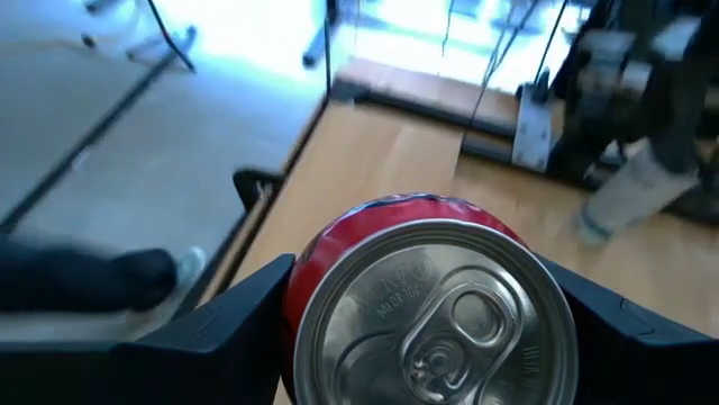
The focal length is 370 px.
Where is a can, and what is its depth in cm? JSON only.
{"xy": [428, 314], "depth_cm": 7.1}
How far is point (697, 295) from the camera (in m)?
0.443
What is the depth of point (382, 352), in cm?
7.0
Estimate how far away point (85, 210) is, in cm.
143.7
